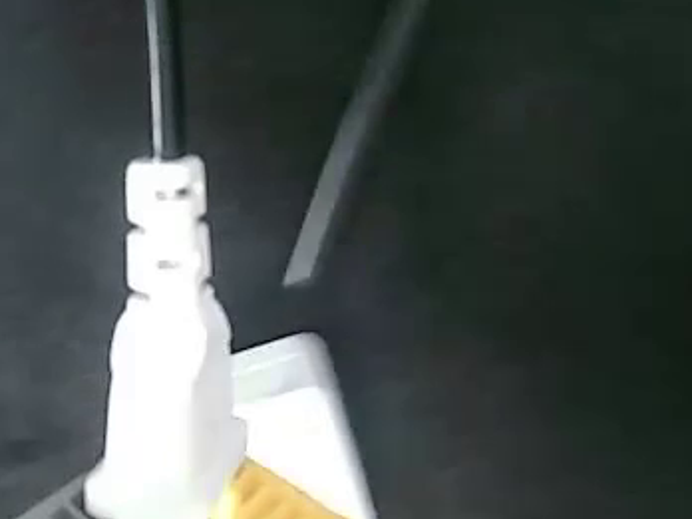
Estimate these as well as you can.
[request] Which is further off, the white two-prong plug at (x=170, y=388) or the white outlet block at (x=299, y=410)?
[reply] The white outlet block.
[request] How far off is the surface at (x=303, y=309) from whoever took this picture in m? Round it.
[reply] Approximately 0.16 m.
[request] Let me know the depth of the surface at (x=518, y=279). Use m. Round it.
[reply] Approximately 0.16 m.
